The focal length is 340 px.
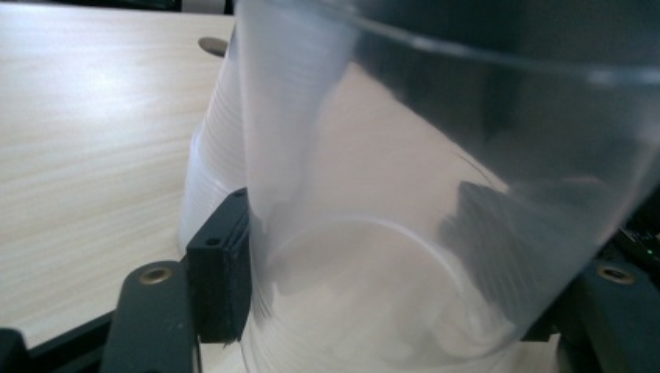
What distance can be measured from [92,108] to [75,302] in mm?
176

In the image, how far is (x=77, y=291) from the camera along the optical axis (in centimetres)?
19.5

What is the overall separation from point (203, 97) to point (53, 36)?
14.8 centimetres

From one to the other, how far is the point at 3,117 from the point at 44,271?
0.452ft

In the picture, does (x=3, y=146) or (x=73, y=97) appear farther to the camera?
(x=73, y=97)

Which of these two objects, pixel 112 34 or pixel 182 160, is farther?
pixel 112 34

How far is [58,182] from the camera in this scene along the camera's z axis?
0.23 meters

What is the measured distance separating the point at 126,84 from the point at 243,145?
0.24 meters

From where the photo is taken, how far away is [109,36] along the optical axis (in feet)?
1.20

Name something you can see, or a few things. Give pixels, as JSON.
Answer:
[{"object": "held cup", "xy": [436, 193]}]

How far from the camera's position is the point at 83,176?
0.24m

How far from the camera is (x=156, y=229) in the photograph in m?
0.24

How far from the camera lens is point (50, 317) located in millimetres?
182

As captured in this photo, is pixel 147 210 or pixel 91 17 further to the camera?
pixel 91 17

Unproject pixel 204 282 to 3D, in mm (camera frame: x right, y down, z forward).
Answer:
(-27, 20, 72)

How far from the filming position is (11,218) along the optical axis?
0.678 feet

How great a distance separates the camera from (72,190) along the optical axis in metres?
0.23

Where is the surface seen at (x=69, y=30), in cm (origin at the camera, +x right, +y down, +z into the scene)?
(-26.7, -16.1, 34.4)
